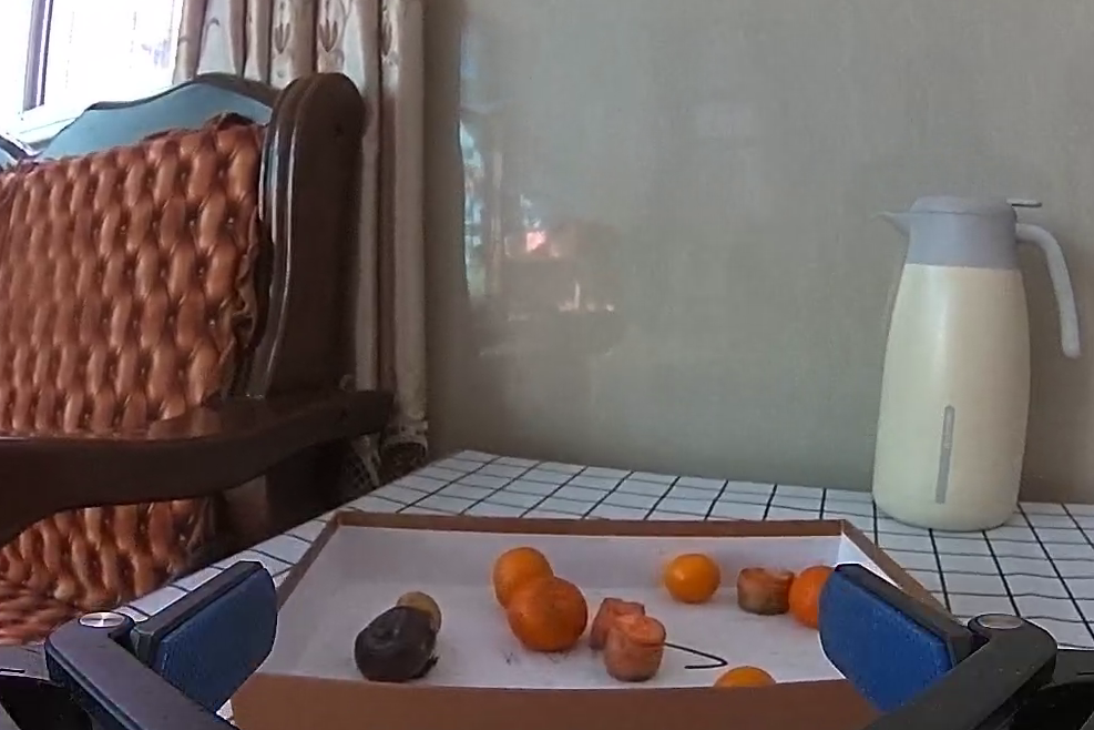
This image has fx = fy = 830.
Operator: Would tapping the cream thermos jug from the left move it closer to the middle of the image?
Robot: No
Operator: If the robot visits the round orange fruit seen at <523, 563> first and then the cream thermos jug, which way does it travel between them, right or left?
Robot: Right
Operator: If the cream thermos jug and the dark fruit seen at <394, 648> were towed in a line straight toward the camera, would the cream thermos jug be in front?
Robot: No
Operator: Towing the cream thermos jug and the dark fruit seen at <394, 648> away from the lens together, is the cream thermos jug the trailing one?
Robot: No
